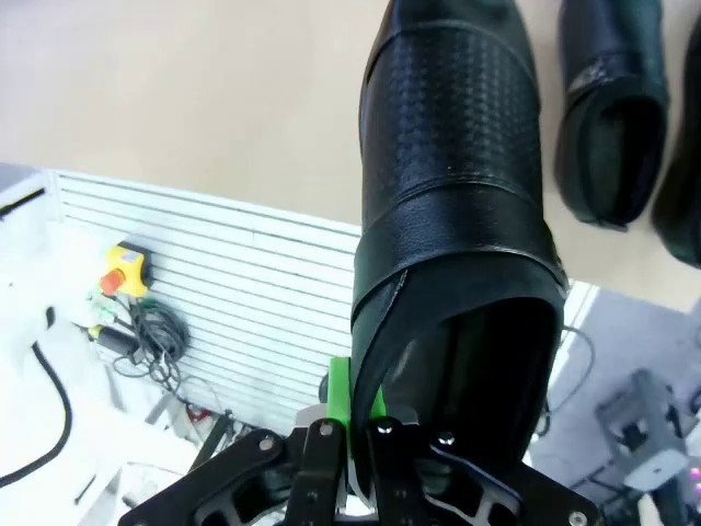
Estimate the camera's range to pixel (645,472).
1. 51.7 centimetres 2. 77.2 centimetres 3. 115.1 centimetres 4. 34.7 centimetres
3
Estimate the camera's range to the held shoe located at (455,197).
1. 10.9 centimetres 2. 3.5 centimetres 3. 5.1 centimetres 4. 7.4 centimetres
1
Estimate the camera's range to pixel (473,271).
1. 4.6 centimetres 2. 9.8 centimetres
2
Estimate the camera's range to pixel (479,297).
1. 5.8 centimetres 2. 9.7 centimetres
2
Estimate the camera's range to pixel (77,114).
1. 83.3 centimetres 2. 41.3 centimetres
2
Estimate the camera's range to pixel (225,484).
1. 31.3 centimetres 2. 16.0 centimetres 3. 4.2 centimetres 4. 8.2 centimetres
4
